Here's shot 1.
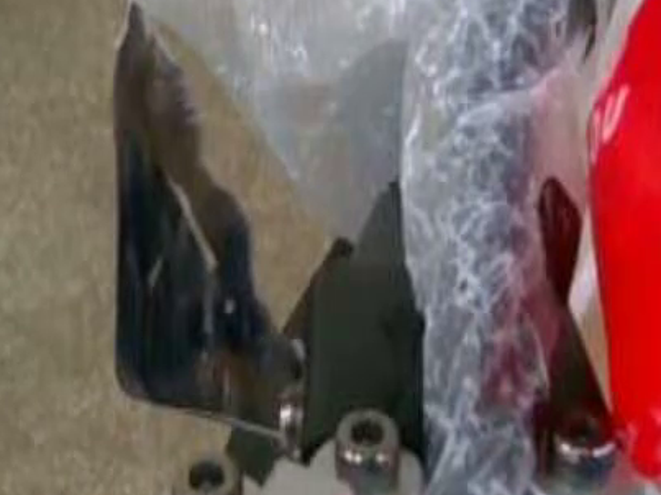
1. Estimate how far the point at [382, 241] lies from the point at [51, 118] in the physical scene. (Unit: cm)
45.3
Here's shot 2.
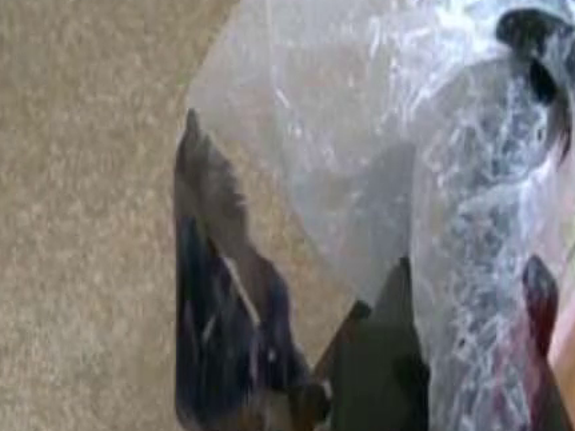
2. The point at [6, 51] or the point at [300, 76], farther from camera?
point at [6, 51]
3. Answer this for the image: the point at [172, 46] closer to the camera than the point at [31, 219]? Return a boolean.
false
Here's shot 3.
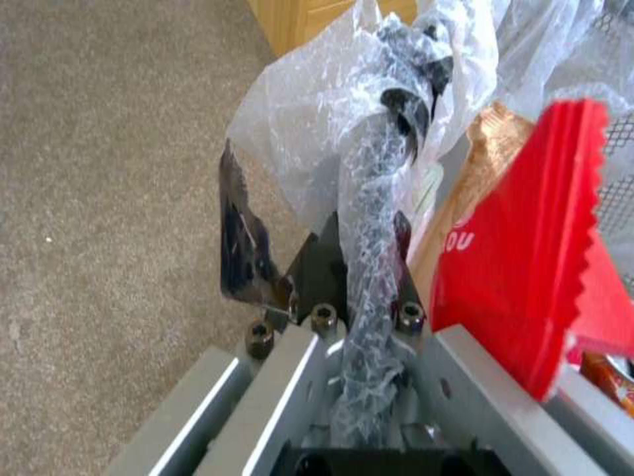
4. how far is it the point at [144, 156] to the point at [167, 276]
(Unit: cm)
13.3
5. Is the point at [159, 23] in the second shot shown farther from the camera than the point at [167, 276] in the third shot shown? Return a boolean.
true
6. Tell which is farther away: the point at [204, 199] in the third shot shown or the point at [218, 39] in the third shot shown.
point at [218, 39] in the third shot shown
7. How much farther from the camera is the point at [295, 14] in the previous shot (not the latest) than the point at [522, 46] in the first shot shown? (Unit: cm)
2.1
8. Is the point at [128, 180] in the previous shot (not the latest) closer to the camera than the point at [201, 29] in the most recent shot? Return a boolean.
true
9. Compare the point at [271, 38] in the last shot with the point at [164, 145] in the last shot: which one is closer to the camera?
point at [164, 145] in the last shot
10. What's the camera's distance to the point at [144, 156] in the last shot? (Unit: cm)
41.8
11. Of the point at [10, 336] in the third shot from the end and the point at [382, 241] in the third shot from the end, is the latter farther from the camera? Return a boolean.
false
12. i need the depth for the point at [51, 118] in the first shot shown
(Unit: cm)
53.4
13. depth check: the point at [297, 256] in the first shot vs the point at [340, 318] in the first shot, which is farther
point at [297, 256] in the first shot
